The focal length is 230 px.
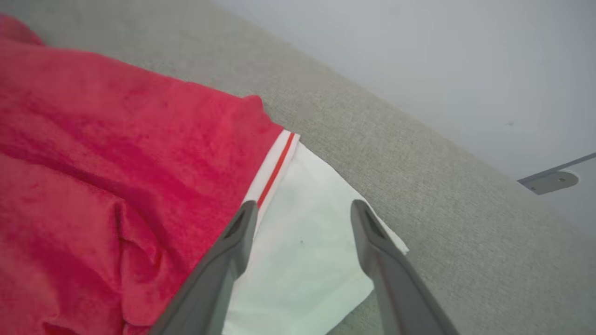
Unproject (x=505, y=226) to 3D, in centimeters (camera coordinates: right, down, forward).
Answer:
(18.0, 3.6, 19.5)

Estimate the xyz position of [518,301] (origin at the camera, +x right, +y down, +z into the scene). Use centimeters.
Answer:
(17.0, 9.0, 17.1)

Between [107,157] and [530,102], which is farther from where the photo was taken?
[530,102]

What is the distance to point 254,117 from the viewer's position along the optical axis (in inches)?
8.06

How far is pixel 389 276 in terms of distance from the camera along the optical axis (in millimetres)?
71

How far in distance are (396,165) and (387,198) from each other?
0.036m

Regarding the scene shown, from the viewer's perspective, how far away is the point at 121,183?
17.5cm

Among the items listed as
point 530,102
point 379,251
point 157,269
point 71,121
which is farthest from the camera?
point 530,102

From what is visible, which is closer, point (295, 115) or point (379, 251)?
point (379, 251)

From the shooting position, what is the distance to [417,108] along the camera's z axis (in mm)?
382

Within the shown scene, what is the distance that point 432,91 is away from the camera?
1.132 feet

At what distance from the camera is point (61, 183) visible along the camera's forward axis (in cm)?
16.0

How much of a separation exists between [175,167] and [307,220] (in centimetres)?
11.5

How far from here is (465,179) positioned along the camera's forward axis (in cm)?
21.2

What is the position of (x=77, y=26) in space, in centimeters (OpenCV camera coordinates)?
(-25.8, -18.6, 25.5)

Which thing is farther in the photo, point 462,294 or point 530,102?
point 530,102

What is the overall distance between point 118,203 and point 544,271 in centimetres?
33.8

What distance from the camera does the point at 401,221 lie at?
188mm

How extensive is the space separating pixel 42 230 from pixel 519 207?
1.244 ft

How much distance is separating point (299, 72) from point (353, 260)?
0.657 feet

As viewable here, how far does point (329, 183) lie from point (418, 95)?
276 mm

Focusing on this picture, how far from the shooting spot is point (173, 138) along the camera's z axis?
7.59 inches

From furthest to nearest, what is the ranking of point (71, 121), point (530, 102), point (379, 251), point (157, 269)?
1. point (530, 102)
2. point (71, 121)
3. point (157, 269)
4. point (379, 251)
